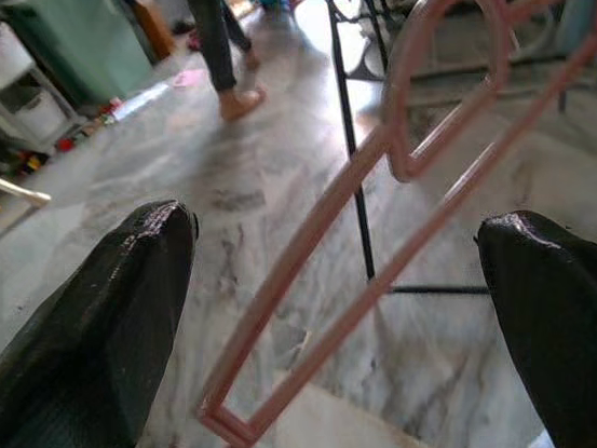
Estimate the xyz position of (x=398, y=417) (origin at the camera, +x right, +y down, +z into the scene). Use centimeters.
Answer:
(18.4, 35.4, 82.4)

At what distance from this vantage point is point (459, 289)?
35.78 inches

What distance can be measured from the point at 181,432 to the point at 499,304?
956 millimetres

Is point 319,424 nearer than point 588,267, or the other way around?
point 588,267

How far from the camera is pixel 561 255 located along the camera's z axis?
3.01 inches

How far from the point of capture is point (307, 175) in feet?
4.268

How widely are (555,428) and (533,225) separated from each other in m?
0.037

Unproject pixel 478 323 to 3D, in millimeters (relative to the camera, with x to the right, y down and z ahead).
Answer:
(355, 196, 883)

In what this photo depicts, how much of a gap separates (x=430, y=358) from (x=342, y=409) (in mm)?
196

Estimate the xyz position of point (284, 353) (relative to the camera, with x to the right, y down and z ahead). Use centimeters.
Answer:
(-3.1, 28.0, 96.3)

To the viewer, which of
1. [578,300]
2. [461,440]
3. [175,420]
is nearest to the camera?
[578,300]

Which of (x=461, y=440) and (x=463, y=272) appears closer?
(x=461, y=440)

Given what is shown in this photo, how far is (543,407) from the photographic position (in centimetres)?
8.3

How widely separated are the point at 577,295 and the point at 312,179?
1220mm

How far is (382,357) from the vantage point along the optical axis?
0.899 meters

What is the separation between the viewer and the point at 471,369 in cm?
83.7

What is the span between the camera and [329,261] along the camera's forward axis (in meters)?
1.081

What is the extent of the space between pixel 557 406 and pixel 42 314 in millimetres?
85

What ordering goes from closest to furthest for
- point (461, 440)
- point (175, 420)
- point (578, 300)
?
point (578, 300), point (461, 440), point (175, 420)

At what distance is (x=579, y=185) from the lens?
99.7 cm

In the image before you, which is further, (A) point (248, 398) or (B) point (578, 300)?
(A) point (248, 398)

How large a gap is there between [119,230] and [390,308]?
0.928 m

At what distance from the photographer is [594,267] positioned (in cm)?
7.2
